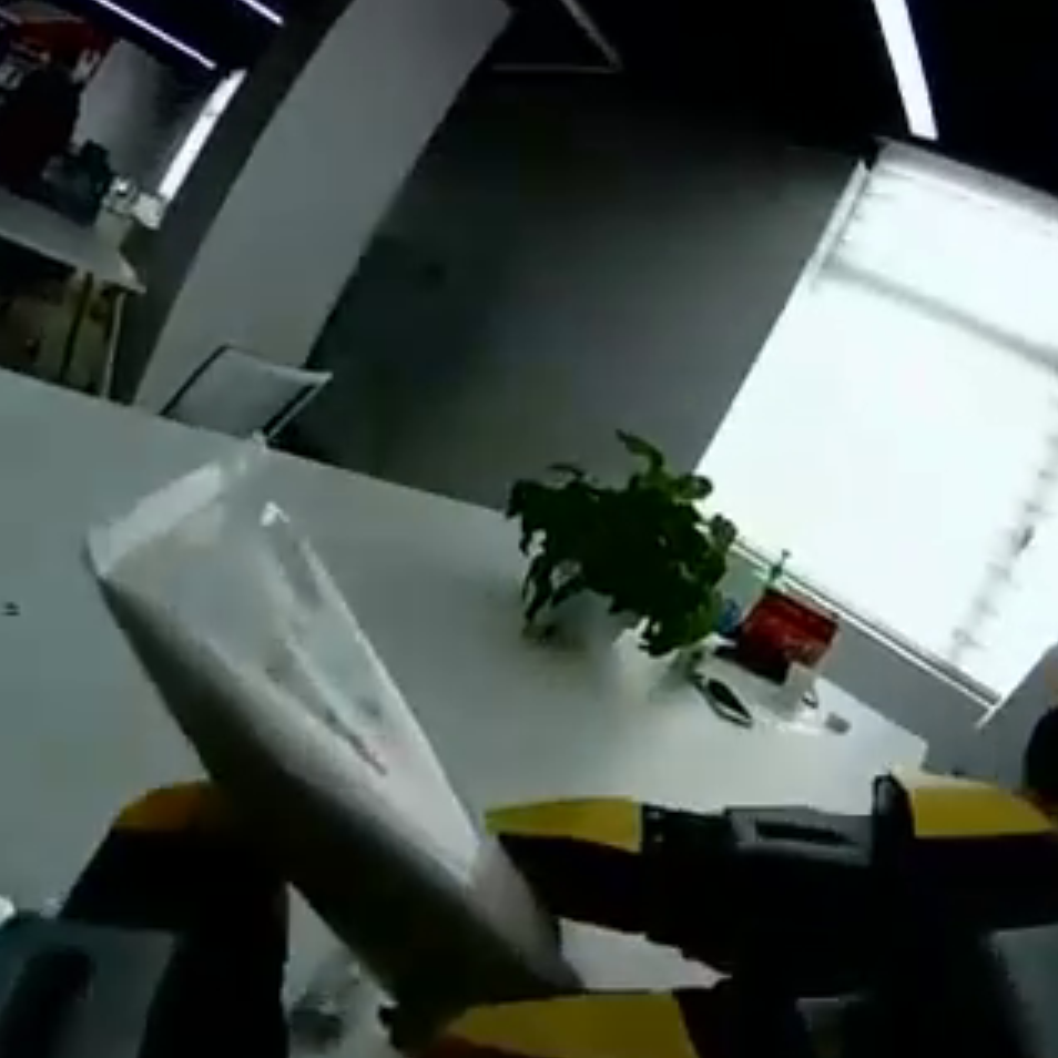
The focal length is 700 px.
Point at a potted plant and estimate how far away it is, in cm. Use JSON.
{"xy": [633, 543], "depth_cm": 102.9}
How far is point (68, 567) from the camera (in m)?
0.515
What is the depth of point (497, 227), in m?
3.398
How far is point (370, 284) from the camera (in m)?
3.733
